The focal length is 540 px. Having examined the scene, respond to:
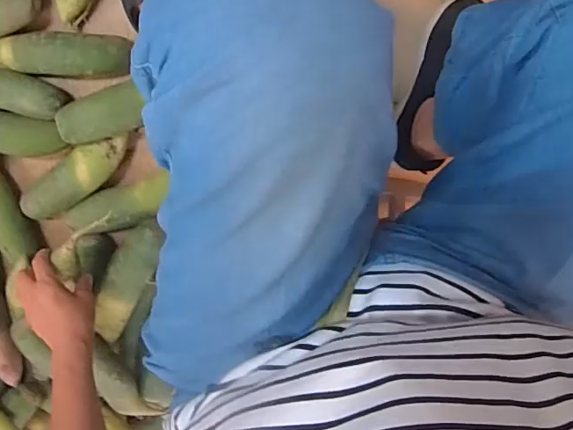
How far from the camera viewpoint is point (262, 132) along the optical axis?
0.212 meters

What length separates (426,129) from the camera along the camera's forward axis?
23.61 inches

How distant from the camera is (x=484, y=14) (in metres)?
0.508

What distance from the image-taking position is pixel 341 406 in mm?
255

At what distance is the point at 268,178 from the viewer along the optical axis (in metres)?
0.227

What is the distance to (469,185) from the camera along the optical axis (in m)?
0.426

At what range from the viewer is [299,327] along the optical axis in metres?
0.358

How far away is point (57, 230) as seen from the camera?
71.9 cm

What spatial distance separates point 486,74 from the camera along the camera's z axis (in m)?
0.454
